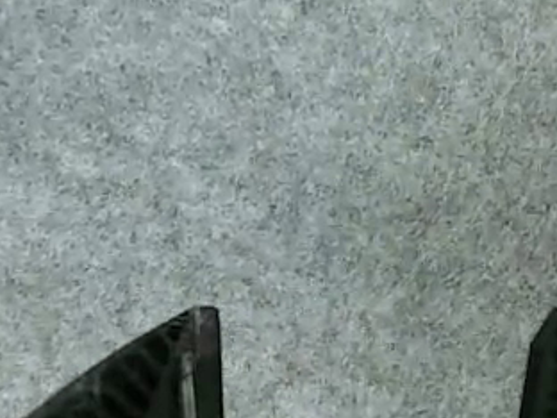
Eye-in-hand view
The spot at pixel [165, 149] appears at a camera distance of 19.9 centimeters.
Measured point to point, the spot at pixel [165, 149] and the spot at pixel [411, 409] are 9.4 centimeters apart.
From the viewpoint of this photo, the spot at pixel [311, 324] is 21.0 centimeters away.
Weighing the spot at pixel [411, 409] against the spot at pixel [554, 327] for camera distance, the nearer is the spot at pixel [554, 327].
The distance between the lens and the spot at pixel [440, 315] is 21.6 centimeters.
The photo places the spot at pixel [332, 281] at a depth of 21.0 centimeters.
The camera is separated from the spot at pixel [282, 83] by 20.4 centimeters.
